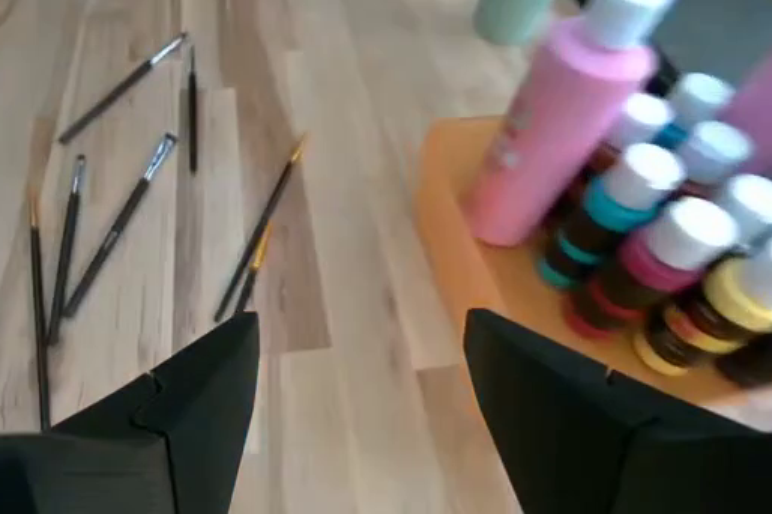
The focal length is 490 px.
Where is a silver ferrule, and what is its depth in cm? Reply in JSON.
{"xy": [167, 145], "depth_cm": 35.1}
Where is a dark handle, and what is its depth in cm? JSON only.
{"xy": [140, 190], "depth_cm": 32.4}
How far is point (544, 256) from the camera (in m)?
0.305
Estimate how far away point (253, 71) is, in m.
0.406
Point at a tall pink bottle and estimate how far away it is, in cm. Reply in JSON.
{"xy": [594, 63], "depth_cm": 21.2}
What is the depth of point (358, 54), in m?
0.429
